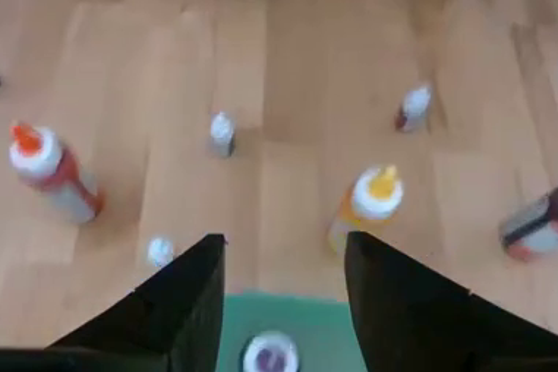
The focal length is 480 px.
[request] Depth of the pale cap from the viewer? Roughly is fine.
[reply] Around 12 inches
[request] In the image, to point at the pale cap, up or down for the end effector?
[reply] Down
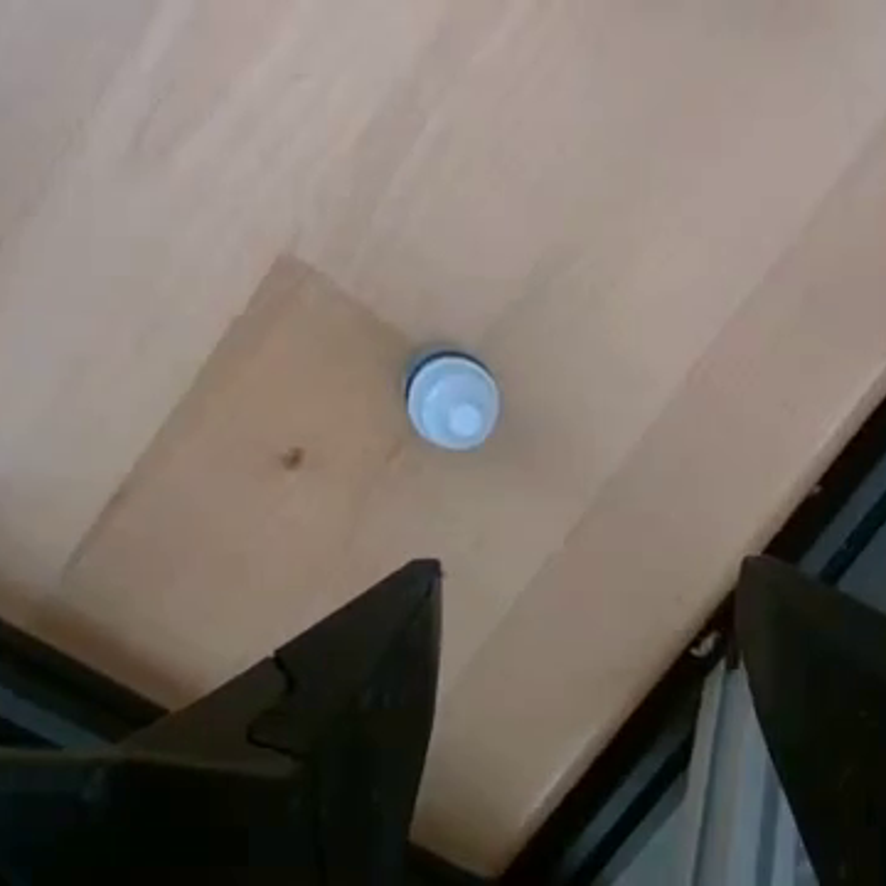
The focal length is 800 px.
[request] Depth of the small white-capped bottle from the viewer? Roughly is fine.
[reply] Around 6 inches
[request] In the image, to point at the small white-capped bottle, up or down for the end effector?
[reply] Up
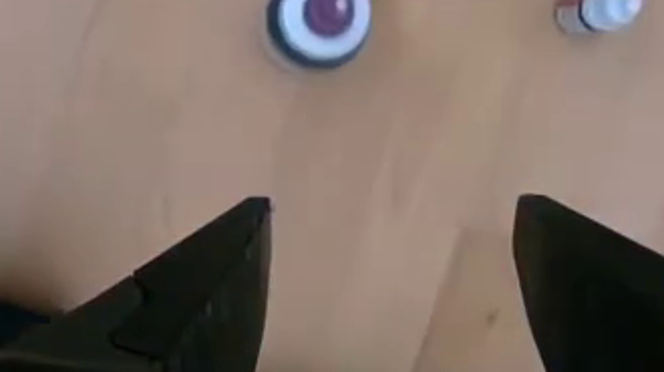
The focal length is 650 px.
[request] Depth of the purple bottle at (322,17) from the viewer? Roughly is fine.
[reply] Around 10 inches
